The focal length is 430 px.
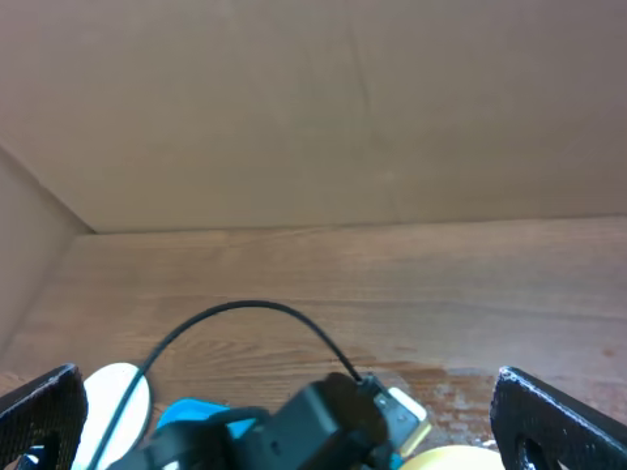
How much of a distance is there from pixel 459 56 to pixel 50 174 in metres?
0.891

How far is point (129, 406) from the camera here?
28.04 inches

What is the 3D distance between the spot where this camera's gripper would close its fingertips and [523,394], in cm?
4.8

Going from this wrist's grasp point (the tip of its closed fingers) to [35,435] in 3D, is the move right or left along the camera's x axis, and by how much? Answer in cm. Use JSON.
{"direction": "left", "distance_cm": 4.4}

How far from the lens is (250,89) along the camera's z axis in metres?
0.625

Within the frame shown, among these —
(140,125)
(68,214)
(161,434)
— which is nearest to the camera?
(161,434)

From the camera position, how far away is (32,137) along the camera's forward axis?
0.844 metres

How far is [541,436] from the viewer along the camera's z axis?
0.080 m

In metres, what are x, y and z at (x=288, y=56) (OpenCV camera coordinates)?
(-0.035, -0.241, 0.568)

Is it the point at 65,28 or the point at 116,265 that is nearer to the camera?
the point at 65,28

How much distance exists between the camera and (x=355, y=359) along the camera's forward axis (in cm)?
66.0

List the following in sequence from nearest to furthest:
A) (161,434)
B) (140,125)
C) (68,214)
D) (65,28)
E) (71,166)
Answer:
(161,434), (65,28), (140,125), (71,166), (68,214)

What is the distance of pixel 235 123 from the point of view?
2.245 feet

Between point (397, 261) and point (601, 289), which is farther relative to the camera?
point (397, 261)

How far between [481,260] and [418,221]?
0.435 ft

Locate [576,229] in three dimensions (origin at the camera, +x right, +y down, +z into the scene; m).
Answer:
(0.404, -0.009, 0.673)

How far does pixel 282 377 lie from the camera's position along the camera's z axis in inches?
26.75

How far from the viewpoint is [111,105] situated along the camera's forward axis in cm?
71.4

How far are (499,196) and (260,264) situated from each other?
0.445 m

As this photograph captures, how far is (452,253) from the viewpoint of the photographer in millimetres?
719

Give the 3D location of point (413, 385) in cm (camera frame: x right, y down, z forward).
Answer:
(14.0, 21.3, 60.8)

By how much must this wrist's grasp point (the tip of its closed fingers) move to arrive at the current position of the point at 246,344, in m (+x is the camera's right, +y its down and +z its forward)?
(-0.113, 0.157, 0.645)

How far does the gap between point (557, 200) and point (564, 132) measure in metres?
0.133

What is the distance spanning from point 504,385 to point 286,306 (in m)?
0.676

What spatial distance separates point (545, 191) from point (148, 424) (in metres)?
0.742

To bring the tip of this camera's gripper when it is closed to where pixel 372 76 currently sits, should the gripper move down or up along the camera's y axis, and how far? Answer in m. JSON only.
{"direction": "up", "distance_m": 0.245}

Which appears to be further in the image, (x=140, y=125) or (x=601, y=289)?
(x=140, y=125)
